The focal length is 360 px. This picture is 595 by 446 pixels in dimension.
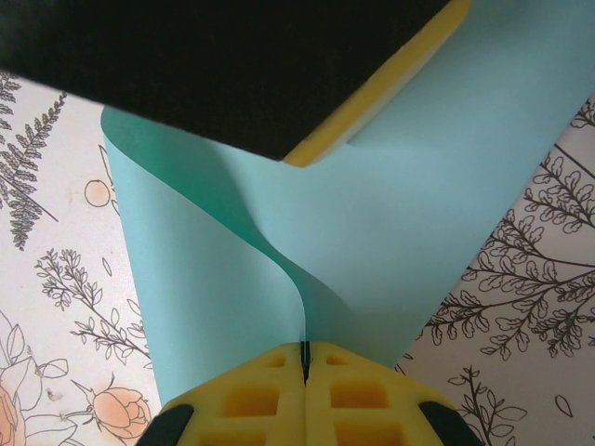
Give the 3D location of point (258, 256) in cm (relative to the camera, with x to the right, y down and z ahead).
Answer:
(-1.1, 0.9, 9.5)

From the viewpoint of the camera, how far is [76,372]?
0.110 meters

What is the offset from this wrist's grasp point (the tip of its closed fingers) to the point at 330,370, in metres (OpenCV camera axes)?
(0.005, -0.005, -0.019)

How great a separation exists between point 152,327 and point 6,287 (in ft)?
0.172

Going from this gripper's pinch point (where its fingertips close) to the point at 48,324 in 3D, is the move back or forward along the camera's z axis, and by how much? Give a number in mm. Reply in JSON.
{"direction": "forward", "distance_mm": 17}

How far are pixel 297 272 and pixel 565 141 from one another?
0.228 feet

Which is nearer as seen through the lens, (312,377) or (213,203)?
(312,377)

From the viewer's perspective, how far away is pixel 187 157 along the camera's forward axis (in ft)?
0.320

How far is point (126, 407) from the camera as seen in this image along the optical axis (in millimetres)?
107

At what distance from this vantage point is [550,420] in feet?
0.280

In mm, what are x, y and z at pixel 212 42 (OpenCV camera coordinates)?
(-9, -18, 36)

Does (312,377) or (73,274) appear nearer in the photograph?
(312,377)

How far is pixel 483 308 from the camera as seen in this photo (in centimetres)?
8.7

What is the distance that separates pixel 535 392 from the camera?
8.6 centimetres

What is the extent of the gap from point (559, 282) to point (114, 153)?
117 mm

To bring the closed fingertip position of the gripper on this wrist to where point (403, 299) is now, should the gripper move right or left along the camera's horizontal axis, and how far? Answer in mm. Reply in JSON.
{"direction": "right", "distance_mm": 24}

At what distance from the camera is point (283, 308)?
0.094 metres

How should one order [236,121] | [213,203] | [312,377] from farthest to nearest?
[213,203] > [312,377] > [236,121]

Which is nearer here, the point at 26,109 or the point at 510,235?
the point at 510,235

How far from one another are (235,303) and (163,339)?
0.025 m

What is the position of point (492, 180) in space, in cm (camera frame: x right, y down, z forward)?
(4.5, -1.0, 8.4)

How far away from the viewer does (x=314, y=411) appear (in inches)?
2.37

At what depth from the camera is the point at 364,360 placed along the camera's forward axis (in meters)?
0.079

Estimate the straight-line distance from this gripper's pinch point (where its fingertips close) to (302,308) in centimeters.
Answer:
1.4

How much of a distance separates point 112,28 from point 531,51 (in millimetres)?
87

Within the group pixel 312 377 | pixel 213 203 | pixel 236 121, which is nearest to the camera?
pixel 236 121

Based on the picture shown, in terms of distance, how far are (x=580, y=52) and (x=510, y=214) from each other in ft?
0.124
